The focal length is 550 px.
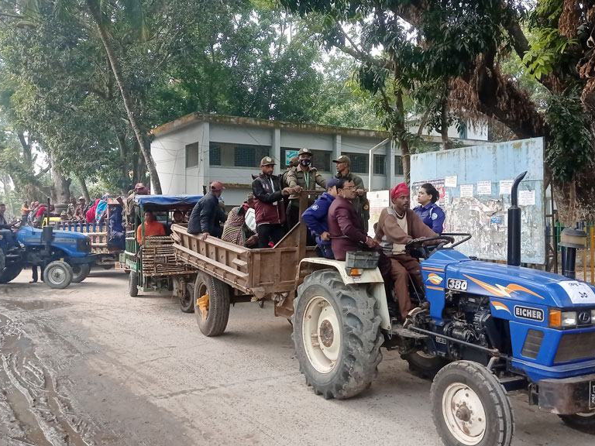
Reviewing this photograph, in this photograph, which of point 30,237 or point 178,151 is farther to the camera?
point 178,151

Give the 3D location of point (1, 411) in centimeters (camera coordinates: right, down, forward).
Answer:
(-263, 168, 495)

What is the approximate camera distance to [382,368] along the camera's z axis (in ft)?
20.2

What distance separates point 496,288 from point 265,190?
378 centimetres

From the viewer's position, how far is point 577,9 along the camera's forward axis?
244 inches

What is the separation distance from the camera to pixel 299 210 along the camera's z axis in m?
6.53

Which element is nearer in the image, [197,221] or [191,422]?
[191,422]

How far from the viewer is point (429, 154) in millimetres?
8668

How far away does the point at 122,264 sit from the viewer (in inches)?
491

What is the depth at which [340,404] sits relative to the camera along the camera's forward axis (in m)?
4.99

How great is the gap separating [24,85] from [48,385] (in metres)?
16.8

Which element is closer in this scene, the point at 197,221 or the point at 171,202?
the point at 197,221

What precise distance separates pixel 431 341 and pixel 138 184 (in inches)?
429

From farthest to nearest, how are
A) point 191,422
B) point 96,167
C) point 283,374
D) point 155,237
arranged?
point 96,167 → point 155,237 → point 283,374 → point 191,422

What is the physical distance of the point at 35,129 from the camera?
20093mm

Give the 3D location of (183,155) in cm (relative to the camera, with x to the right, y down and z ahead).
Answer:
(-458, -272, 2214)

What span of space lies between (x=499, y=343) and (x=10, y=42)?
19.9 m

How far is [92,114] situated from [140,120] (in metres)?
1.88

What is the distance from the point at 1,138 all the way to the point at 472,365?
1434 inches

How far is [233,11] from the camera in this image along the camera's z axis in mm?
19345

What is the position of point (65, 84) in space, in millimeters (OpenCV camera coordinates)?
(-7601, -4560, 18201)

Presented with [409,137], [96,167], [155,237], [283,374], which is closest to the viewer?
[283,374]

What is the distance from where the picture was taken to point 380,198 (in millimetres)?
12082
